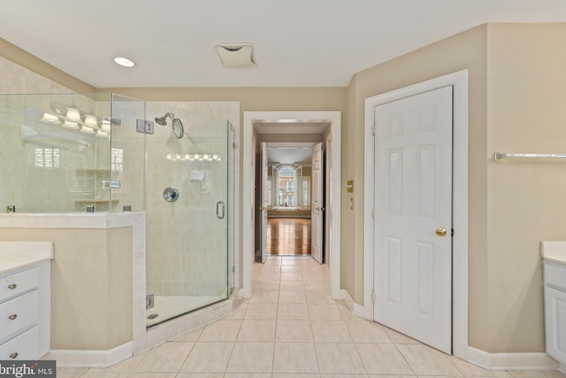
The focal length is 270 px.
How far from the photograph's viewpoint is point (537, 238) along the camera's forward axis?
6.18 ft

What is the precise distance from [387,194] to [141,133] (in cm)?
228

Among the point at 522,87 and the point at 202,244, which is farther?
the point at 202,244

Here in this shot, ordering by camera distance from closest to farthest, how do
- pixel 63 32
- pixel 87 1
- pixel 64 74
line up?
pixel 87 1, pixel 63 32, pixel 64 74

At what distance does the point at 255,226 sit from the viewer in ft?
15.8

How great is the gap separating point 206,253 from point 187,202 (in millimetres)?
601

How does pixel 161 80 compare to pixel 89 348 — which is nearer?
pixel 89 348

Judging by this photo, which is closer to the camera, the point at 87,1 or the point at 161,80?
the point at 87,1

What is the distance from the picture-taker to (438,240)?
211cm

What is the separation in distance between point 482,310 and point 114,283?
2.64m

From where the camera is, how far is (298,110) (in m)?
3.11

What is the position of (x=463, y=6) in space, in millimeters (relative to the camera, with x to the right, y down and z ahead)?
(1166, -1175, 1726)

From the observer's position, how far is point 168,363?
1.94 m

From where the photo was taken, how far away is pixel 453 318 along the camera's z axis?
2.04m

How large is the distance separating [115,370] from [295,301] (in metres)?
1.76

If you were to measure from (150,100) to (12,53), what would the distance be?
1143mm

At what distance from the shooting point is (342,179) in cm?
311

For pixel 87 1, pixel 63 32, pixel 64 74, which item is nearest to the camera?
pixel 87 1

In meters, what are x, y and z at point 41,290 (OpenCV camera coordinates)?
(-1.62, 0.68, 1.80)

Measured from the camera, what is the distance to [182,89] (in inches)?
123

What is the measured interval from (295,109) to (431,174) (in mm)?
1635

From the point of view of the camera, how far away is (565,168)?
1.86 m

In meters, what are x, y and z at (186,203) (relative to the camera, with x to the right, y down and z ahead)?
(-1.05, 0.15, 2.89)
